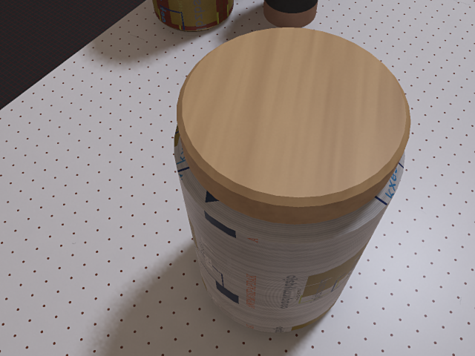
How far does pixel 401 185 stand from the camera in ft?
0.950

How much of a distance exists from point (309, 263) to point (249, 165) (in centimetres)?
4.6

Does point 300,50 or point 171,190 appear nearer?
point 300,50

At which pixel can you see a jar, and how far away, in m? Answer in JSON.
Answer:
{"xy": [286, 169], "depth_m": 0.135}

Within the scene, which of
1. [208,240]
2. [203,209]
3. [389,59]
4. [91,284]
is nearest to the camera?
[203,209]

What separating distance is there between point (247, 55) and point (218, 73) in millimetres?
13

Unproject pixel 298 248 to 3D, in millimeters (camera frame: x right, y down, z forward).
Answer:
(20, 22, 147)

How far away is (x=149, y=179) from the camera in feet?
0.968

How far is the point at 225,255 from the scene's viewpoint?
0.557 feet

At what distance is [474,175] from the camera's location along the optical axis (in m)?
0.293

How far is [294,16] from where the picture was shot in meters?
0.360

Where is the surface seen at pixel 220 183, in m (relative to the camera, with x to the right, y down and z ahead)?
(-0.005, 0.002, 0.135)

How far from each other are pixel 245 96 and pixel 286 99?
0.045 ft

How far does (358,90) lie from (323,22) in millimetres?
244

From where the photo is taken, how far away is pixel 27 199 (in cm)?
28.9

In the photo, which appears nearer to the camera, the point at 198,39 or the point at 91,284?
the point at 91,284

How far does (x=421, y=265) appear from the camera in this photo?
261 millimetres

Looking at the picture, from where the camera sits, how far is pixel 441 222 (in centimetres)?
27.6
